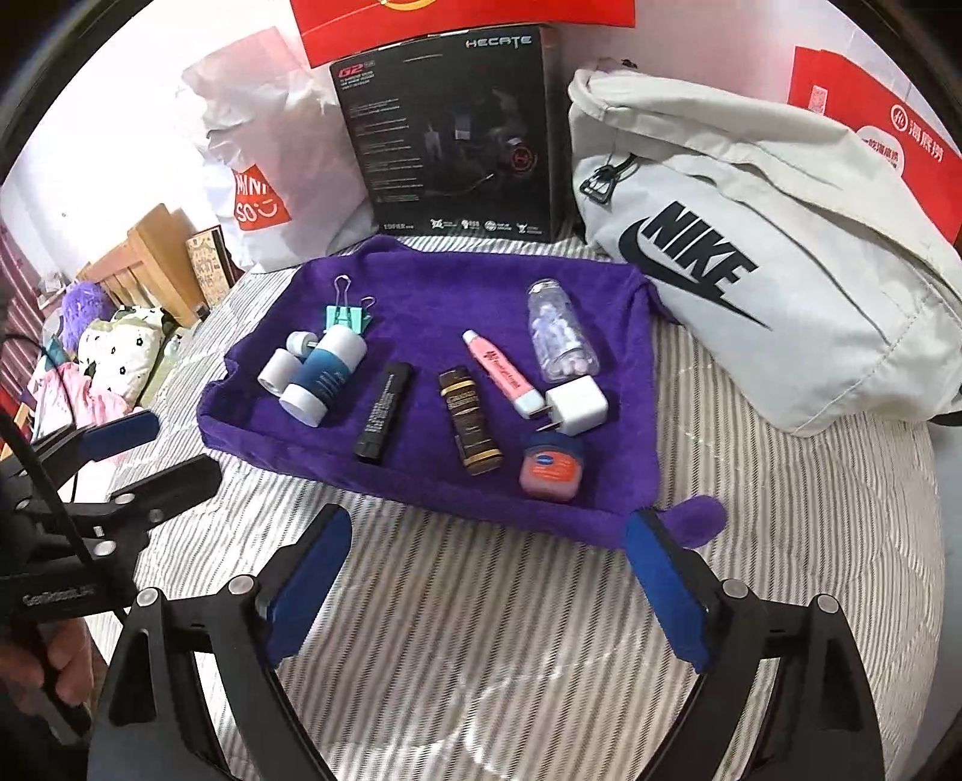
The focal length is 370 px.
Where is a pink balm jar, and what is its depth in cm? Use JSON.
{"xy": [552, 467], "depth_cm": 19.9}
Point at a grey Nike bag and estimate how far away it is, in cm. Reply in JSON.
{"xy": [780, 237], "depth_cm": 15.3}
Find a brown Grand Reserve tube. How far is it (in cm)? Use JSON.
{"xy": [479, 451], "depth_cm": 22.0}
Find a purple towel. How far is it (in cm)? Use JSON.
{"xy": [432, 297], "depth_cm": 31.8}
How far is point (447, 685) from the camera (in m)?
0.158
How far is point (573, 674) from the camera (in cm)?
15.5
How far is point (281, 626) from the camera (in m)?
0.061
